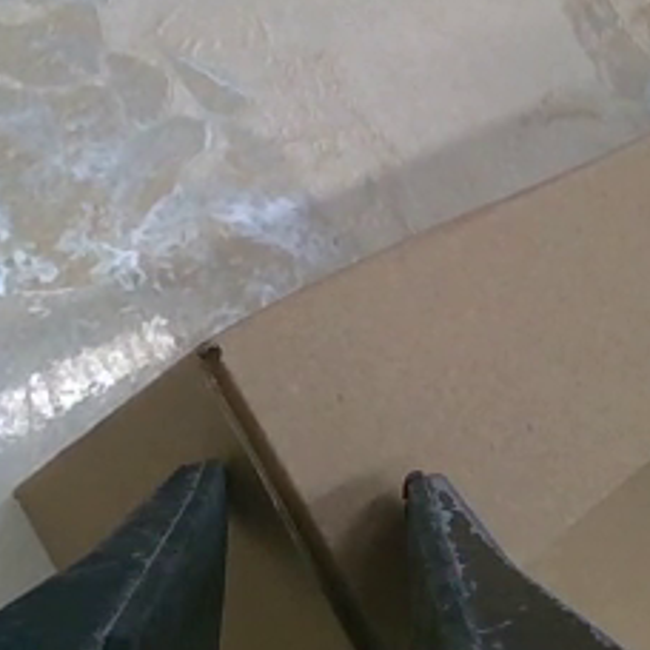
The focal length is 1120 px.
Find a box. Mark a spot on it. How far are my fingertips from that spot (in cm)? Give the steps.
Where the fingertips would meet: at (313, 495), depth ~ 14.8 cm
Box: at (531, 346), depth ~ 17.1 cm
Ahead = object depth - fingertip depth = 17.1 - 14.8 = 2.3 cm
Right of the fingertips ~ 3.2 cm
Down from the fingertips ~ -1.9 cm
Straight-line distance = sqrt(ahead**2 + right**2 + down**2) = sqrt(2.3**2 + 3.2**2 + (-1.9)**2) = 4.4 cm
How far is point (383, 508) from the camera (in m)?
0.148
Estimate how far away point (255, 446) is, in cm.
14.5
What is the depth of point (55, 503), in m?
0.200
